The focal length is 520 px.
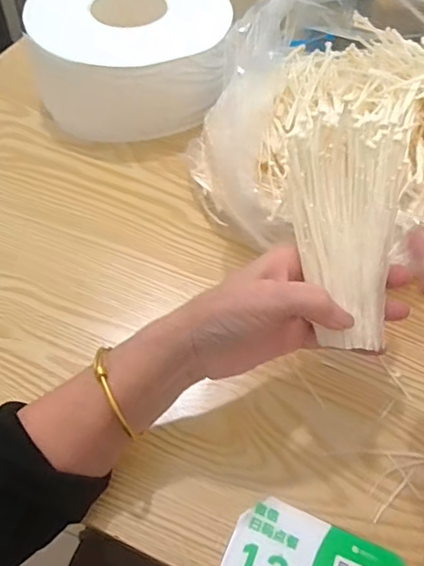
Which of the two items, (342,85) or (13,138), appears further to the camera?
(13,138)

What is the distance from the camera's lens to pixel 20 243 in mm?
478

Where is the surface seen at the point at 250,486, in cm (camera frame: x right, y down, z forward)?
(2.6, 13.9, 35.9)

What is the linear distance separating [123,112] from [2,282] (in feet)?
0.722

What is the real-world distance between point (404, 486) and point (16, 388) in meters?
0.292

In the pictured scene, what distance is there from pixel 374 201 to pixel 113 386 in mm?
193

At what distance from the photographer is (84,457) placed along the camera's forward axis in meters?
0.315

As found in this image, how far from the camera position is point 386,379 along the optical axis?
0.403 meters

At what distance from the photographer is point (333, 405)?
391 millimetres

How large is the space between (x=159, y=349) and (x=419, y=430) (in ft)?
0.687

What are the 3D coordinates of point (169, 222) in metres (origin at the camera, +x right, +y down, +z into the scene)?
(-0.041, -0.059, 0.499)

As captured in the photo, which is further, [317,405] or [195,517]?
[317,405]

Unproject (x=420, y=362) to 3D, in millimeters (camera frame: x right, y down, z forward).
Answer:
(167, 63, 416)

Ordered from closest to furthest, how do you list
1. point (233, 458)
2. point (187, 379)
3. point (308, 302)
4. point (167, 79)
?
point (308, 302)
point (187, 379)
point (233, 458)
point (167, 79)

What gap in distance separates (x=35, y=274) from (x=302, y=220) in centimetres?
25.8

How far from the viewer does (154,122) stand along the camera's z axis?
21.64 inches

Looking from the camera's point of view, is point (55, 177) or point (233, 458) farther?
point (55, 177)

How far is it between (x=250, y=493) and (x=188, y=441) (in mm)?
56

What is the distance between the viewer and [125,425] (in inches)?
12.50

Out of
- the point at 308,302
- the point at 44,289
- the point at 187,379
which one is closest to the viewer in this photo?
the point at 308,302

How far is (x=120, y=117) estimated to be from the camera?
547 millimetres

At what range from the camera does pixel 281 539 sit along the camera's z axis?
0.341 meters

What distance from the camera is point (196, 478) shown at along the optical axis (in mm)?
363
